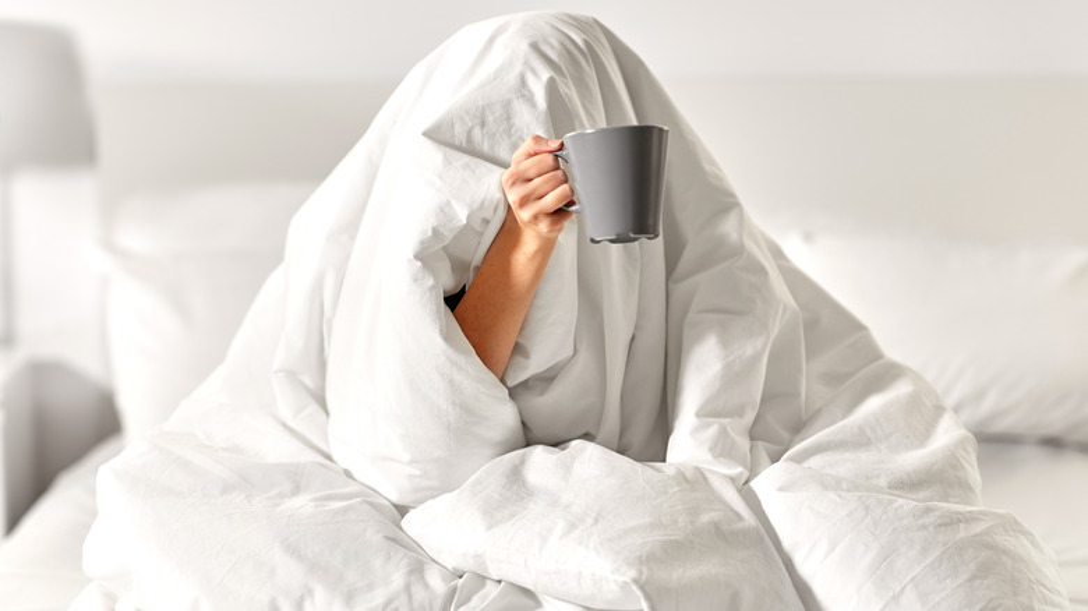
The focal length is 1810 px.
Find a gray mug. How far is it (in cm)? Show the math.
Location: (618, 180)
Edge pixels: (611, 127), (626, 242)
Apparent span = sqrt((626 - 611)**2 + (242 - 127)**2) = 116 px
Physical span ~ 10.0 cm
Distance from the camera = focal length * physical span / apparent span = 1810 * 10.0 / 116 = 156.0 cm
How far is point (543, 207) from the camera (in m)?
1.70
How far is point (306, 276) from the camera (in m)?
1.97
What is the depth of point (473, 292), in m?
1.82
